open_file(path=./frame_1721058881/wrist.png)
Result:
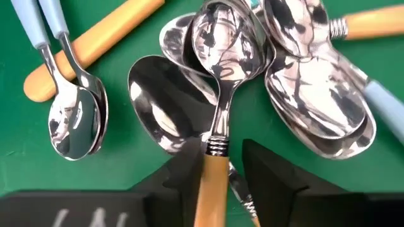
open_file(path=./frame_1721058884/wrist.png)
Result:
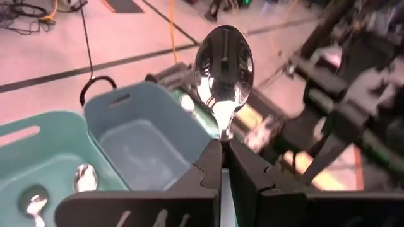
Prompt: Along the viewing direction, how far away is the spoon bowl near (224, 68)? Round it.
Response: 4 inches.

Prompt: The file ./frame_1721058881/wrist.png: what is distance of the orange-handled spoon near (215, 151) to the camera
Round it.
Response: 4 inches.

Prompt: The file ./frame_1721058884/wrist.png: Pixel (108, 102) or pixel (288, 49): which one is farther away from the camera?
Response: Pixel (288, 49).

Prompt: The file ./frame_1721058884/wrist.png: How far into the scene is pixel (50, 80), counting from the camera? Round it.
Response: 61 inches.

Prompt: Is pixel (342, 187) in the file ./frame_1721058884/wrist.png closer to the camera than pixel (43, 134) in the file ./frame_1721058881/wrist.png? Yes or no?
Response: No.

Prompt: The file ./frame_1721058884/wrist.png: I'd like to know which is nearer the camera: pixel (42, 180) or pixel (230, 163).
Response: Pixel (230, 163).

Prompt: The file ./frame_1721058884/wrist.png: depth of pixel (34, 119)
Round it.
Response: 13 inches.

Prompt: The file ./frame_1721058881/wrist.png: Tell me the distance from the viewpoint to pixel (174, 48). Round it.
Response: 4 inches.

